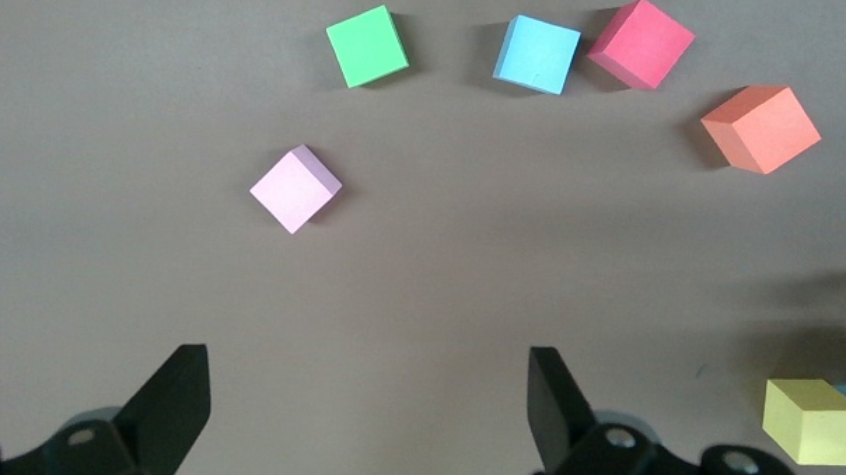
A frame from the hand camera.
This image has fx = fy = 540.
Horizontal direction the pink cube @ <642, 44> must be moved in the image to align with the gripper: left.
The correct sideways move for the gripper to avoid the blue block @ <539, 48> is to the left.
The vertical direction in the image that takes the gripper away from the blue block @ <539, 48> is down.
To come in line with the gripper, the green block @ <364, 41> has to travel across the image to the right.
